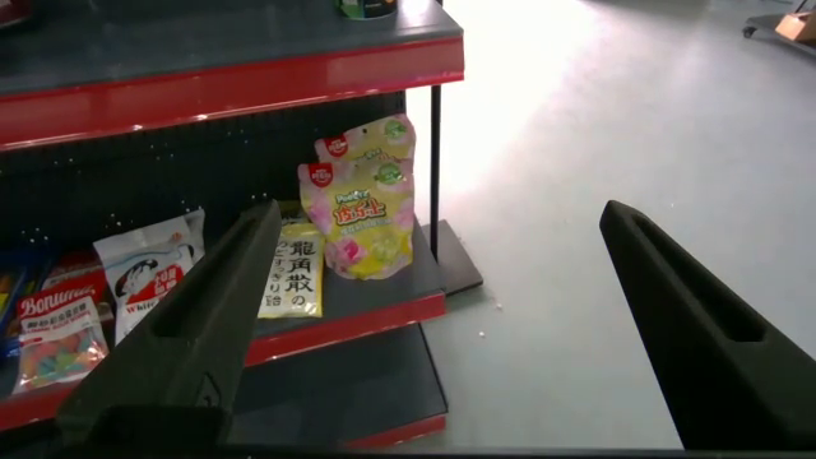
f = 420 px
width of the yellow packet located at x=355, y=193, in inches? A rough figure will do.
6 in

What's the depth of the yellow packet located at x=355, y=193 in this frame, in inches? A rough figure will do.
25 in

